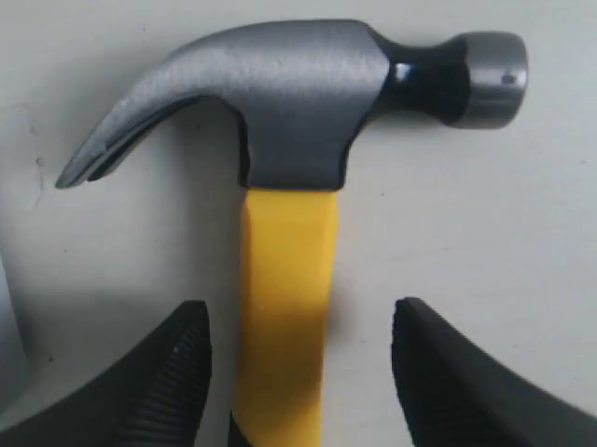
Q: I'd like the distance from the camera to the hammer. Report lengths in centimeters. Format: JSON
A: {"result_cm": 10.0}
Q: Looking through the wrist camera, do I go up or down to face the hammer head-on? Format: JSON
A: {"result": "up"}
